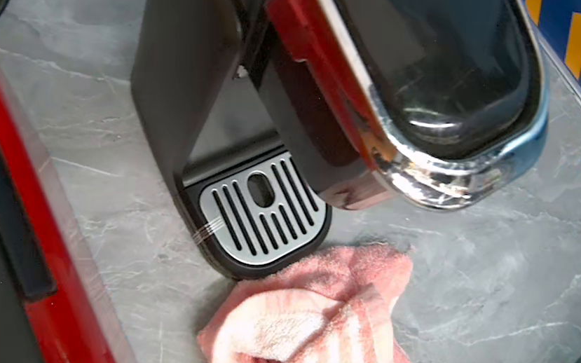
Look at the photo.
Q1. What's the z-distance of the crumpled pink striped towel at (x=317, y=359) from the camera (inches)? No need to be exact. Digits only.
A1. 13

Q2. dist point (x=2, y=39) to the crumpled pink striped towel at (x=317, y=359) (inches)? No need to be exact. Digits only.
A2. 13

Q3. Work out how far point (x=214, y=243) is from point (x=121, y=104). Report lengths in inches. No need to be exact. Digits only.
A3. 5

